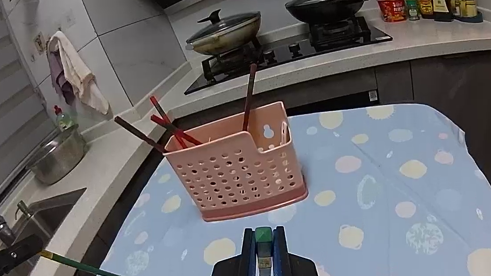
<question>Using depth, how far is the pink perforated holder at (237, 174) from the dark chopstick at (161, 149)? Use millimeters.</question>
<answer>120 mm</answer>
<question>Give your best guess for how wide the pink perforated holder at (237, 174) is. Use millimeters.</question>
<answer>179 mm</answer>
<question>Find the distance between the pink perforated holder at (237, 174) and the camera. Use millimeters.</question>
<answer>400 mm</answer>
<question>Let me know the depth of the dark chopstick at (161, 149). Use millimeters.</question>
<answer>384 mm</answer>
